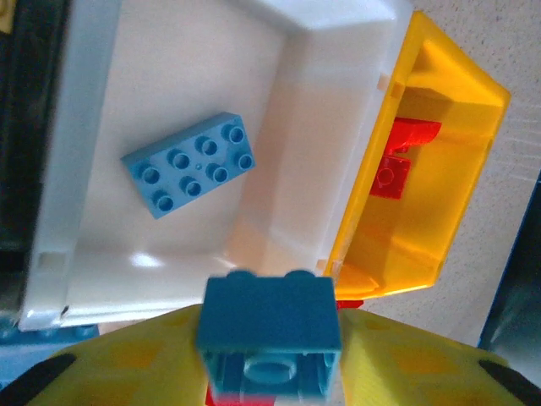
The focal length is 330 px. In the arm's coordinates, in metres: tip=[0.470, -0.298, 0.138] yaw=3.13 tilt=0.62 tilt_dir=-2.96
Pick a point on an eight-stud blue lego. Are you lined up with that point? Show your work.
Eight-stud blue lego: pixel (189, 165)
Spot straight below the gripper: (274, 323)
Offset right in the picture ~ 0.013 m (as if seen from straight overhead; perspective puts the point's pixel left of the landing spot)
Offset up in the picture ~ 0.025 m
Picture right, in the arm's axes = (cos(yaw), sin(yaw)) = (cos(3.13), sin(3.13)) = (-1.000, 0.012)
Picture up, in the arm's axes = (-sin(yaw), cos(yaw)) = (-0.012, -1.000)
Move = offset right * picture right + offset up * picture up = 0.013 * (-1.000, 0.012) + 0.025 * (-0.012, -1.000) = (-0.013, -0.025) m
Target = tip + move = (0.470, -0.298) + (-0.013, -0.025) = (0.457, -0.323) m
Length of the move = sqrt((-0.013)**2 + (-0.025)**2) = 0.028 m
Lined up (within 0.02 m)? 0.028 >= 0.02, so no
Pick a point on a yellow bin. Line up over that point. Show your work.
Yellow bin: pixel (456, 211)
Spot straight below the gripper: (274, 323)
Offset right in the picture ~ 0.181 m
Offset up in the picture ~ -0.021 m (as if seen from straight overhead; perspective puts the point's pixel above the landing spot)
Picture right, in the arm's axes = (cos(yaw), sin(yaw)) = (cos(3.13), sin(3.13)) = (-1.000, 0.012)
Picture up, in the arm's axes = (-sin(yaw), cos(yaw)) = (-0.012, -1.000)
Move = offset right * picture right + offset up * picture up = 0.181 * (-1.000, 0.012) + (-0.021) * (-0.012, -1.000) = (-0.181, 0.023) m
Target = tip + move = (0.470, -0.298) + (-0.181, 0.023) = (0.289, -0.275) m
Length of the move = sqrt((-0.181)**2 + 0.023**2) = 0.182 m
Lined up before the move (within 0.02 m)? 0.182 >= 0.02, so no
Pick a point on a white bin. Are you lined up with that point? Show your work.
White bin: pixel (76, 169)
Spot straight below the gripper: (274, 323)
Offset right in the picture ~ -0.038 m
Offset up in the picture ~ 0.042 m
Picture right, in the arm's axes = (cos(yaw), sin(yaw)) = (cos(3.13), sin(3.13)) = (-1.000, 0.012)
Picture up, in the arm's axes = (-sin(yaw), cos(yaw)) = (-0.012, -1.000)
Move = offset right * picture right + offset up * picture up = -0.038 * (-1.000, 0.012) + 0.042 * (-0.012, -1.000) = (0.037, -0.042) m
Target = tip + move = (0.470, -0.298) + (0.037, -0.042) = (0.507, -0.340) m
Length of the move = sqrt(0.037**2 + (-0.042)**2) = 0.056 m
Lined up (within 0.02 m)? 0.056 >= 0.02, so no
